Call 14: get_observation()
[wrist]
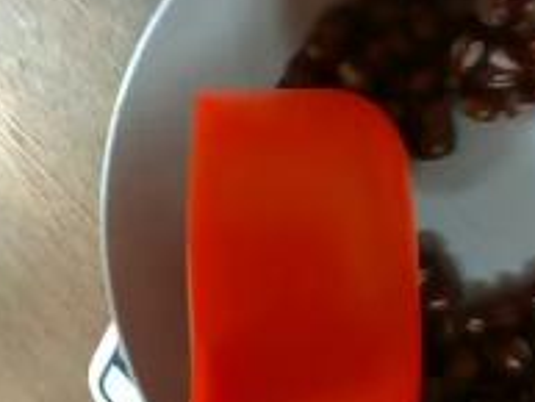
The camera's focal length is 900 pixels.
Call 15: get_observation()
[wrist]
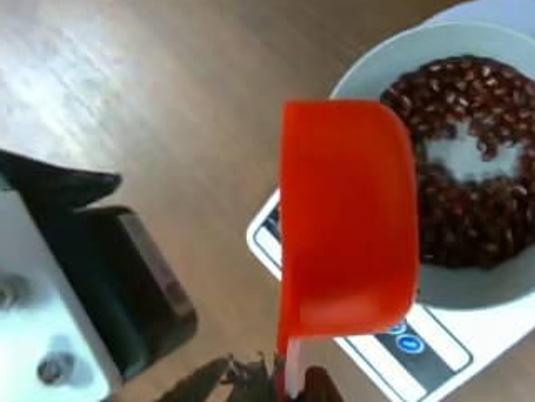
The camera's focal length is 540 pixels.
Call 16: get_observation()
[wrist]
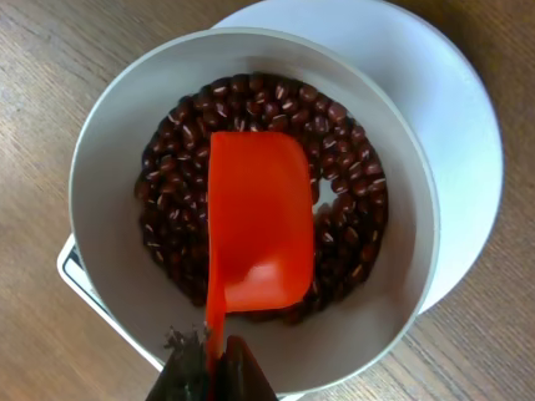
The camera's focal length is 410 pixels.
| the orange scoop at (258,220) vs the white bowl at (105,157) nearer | The orange scoop |
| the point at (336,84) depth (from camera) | 13.5 cm |
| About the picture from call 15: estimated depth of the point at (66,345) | 12.0 cm |
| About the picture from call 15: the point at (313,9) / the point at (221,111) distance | 9.1 cm |
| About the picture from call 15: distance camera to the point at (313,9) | 32.6 cm |
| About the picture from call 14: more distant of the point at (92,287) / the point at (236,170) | The point at (92,287) |
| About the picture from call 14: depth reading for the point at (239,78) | 15.9 cm |
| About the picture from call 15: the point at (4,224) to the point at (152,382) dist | 33.9 cm |
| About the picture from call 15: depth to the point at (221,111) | 36.6 cm |
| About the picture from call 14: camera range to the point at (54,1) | 26.5 cm |
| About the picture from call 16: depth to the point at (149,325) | 15.1 cm |
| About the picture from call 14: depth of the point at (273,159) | 11.2 cm |
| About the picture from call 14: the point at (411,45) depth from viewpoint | 15.9 cm |
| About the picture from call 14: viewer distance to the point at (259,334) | 10.5 cm |
